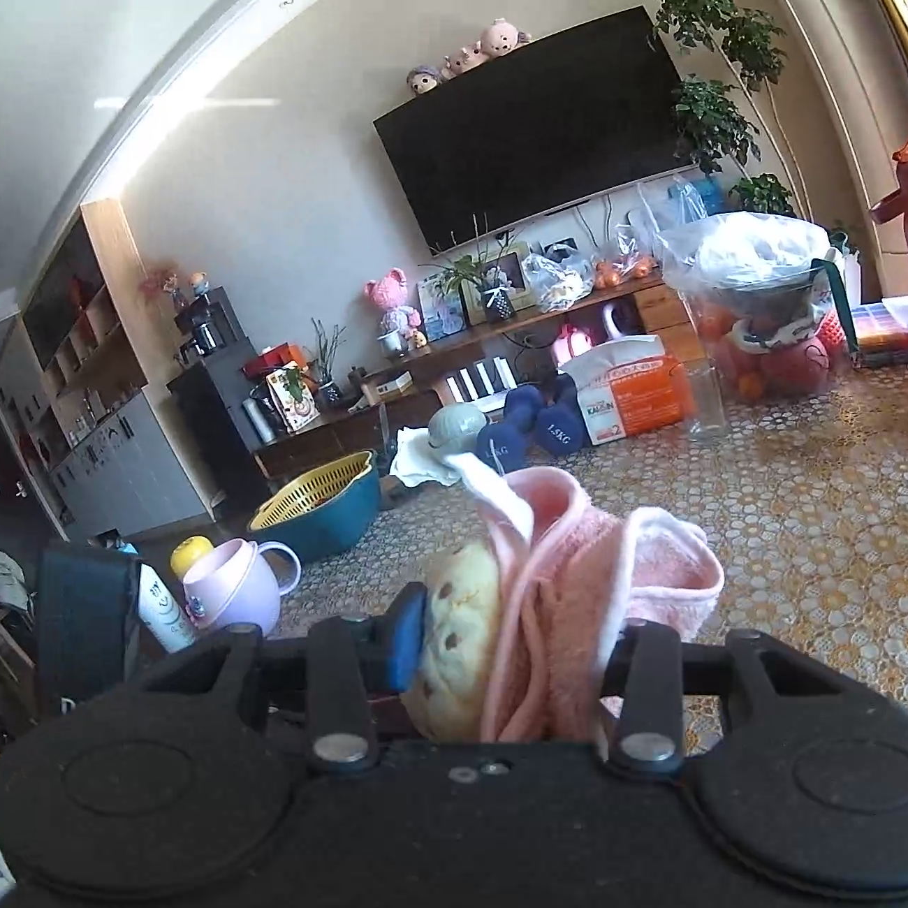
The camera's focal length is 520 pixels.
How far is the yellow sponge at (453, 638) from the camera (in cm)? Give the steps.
Actual size: about 1.7 cm
Edge pixels: (424, 633), (495, 647)
Size in pixels = sqrt((495 - 424)^2 + (647 - 633)^2) = 72 px
Depth = focal length * actual size / size in pixels = 520 * 1.7 / 72 = 12.3 cm
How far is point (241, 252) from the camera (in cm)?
226.9
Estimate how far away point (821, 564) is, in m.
0.298
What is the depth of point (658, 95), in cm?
136.7
